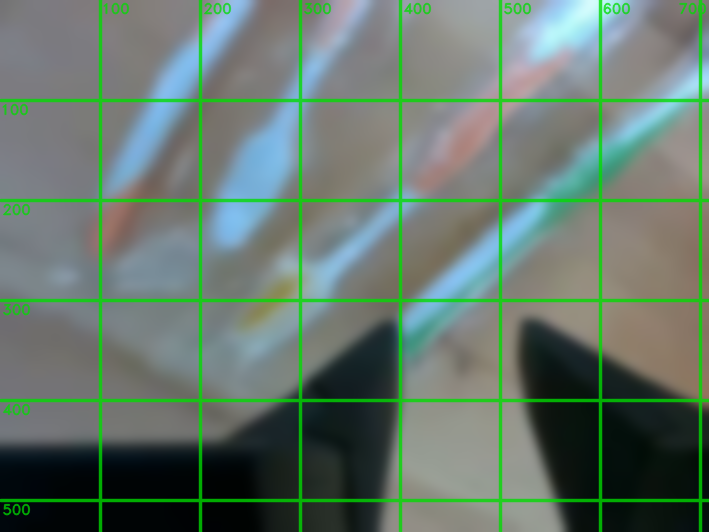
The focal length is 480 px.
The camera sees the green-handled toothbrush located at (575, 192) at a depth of 15.3 centimeters.
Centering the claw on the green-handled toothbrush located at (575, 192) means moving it 3.7 centimeters right and 2.3 centimeters up.
